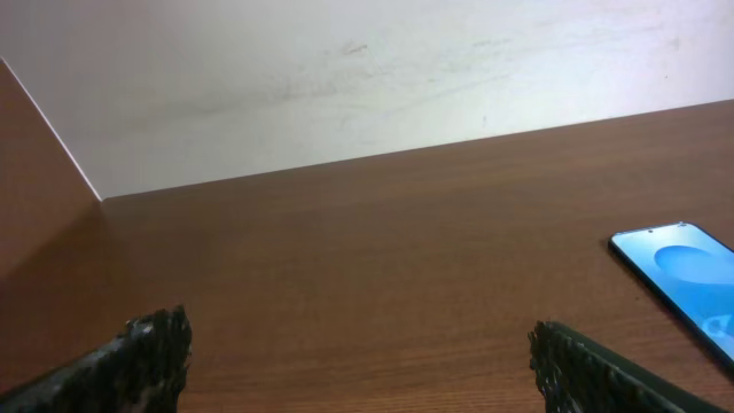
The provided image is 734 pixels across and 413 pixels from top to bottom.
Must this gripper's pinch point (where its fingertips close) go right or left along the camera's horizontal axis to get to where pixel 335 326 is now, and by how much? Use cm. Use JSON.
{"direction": "left", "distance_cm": 2.7}

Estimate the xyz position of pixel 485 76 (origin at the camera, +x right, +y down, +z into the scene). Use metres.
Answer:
(0.177, -0.196, 0.556)

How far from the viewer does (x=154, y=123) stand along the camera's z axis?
60.5 centimetres

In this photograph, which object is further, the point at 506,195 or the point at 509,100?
the point at 509,100

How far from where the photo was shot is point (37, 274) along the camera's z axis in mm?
490

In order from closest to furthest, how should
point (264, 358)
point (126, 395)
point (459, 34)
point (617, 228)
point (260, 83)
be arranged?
point (126, 395)
point (264, 358)
point (617, 228)
point (459, 34)
point (260, 83)

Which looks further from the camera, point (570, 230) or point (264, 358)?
point (570, 230)

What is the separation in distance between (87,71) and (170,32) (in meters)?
0.152

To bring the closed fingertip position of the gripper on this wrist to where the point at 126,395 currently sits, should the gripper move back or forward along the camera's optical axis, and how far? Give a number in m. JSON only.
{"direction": "back", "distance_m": 0.023}

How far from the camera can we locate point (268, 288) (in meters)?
0.383

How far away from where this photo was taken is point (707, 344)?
0.247m

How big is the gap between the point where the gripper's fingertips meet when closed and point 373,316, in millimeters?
238

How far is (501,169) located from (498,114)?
123mm

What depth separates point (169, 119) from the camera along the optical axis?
601 mm

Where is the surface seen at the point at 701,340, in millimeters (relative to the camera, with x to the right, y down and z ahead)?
(227, 90, 251)

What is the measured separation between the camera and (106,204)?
66.0cm

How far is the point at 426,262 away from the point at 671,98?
1.645 ft

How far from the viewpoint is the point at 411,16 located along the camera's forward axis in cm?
51.7

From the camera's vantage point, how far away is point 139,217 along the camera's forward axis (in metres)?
0.587

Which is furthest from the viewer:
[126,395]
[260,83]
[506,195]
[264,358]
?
[260,83]

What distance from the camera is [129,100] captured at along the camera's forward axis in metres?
0.585

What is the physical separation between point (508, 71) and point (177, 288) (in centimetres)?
53.1

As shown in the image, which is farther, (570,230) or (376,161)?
(376,161)

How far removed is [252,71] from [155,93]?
0.534 feet

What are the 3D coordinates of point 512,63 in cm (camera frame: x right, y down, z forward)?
(21.3, -21.2, 54.6)

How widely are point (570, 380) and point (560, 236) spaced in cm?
32.0

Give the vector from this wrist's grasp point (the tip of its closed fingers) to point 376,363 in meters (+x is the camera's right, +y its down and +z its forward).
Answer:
(0.008, 0.085, 0.189)
